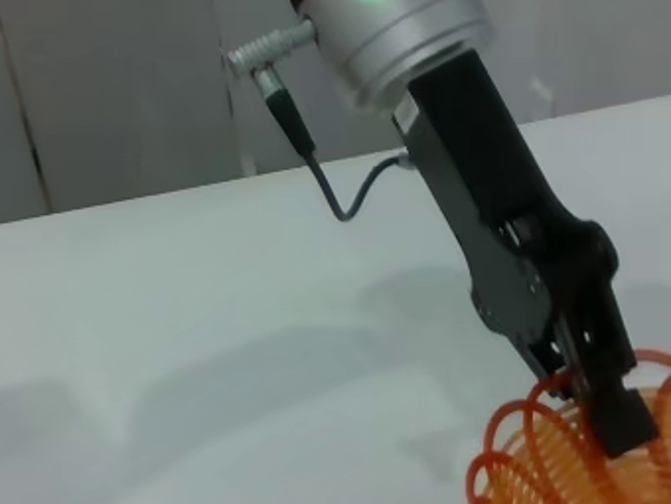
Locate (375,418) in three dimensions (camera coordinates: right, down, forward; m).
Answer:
(0.019, 0.077, 0.554)

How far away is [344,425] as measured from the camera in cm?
54.9

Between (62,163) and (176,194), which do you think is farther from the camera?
(62,163)

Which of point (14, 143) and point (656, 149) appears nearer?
point (656, 149)

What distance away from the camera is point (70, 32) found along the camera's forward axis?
1.877m

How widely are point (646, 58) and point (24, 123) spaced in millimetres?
1125

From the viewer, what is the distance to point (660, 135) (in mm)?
807

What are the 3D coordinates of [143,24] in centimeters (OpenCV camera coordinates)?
(-29.7, -34.8, 187.0)

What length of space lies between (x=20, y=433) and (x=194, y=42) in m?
1.390

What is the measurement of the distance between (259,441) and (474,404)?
4.04 inches

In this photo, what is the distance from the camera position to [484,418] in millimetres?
549

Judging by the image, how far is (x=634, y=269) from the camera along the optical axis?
2.159 ft

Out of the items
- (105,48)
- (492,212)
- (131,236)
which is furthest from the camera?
(105,48)

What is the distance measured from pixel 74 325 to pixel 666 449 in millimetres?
330

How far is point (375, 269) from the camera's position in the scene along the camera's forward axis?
0.676 meters

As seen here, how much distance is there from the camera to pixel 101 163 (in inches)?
78.74

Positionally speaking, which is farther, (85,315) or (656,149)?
(656,149)

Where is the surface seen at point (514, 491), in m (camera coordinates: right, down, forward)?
(0.066, 0.088, 0.437)

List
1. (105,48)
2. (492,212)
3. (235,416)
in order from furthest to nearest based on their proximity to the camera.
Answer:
(105,48)
(235,416)
(492,212)

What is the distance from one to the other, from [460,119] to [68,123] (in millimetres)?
1638

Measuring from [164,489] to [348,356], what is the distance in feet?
0.417

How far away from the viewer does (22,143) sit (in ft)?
6.458

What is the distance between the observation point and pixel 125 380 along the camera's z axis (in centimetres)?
59.3
